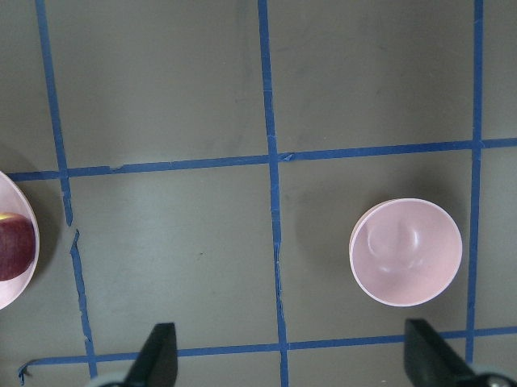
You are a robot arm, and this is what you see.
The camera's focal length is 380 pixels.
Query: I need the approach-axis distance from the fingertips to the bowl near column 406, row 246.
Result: Around 0.281 m to go.
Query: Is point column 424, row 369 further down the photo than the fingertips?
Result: Yes.
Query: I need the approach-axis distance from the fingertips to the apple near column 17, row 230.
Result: Around 0.229 m to go.
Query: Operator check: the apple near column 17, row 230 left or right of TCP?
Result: It's left for the apple near column 17, row 230.
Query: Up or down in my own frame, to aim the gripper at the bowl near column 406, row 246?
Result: It's down.
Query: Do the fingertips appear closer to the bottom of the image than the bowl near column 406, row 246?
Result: Yes.
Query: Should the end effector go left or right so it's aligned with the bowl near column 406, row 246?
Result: Right, I think.
